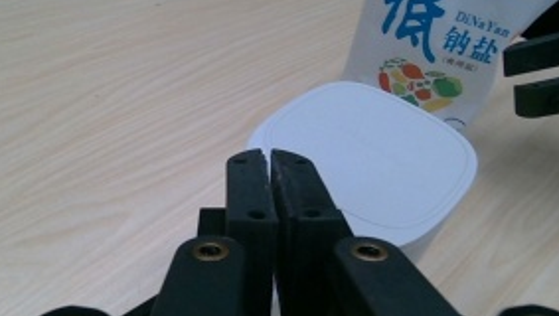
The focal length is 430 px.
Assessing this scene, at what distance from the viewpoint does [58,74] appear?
363 millimetres

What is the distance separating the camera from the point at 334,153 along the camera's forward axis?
0.166 m

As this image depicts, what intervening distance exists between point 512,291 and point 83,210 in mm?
273

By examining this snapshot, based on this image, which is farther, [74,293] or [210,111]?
[210,111]

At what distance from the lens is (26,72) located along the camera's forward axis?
358 millimetres

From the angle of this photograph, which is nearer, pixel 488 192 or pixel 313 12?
pixel 488 192

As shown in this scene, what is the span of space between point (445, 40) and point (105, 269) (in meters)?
0.247

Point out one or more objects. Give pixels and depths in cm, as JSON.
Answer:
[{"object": "salt pouch", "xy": [453, 32], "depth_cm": 27.6}]

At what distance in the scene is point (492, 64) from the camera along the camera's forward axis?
0.280 metres

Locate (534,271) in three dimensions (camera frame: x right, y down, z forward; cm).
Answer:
(16.2, 7.3, 28.6)

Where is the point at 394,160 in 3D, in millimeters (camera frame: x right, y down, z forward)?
(43, 1, 167)

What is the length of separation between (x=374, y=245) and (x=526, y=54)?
317 mm

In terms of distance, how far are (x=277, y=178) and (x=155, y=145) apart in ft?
0.746

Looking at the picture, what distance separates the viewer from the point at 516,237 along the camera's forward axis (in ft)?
1.001

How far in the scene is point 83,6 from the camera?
0.454 m

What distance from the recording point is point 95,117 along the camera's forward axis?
329 mm

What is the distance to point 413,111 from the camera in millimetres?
192

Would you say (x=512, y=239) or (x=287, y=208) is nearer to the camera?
(x=287, y=208)
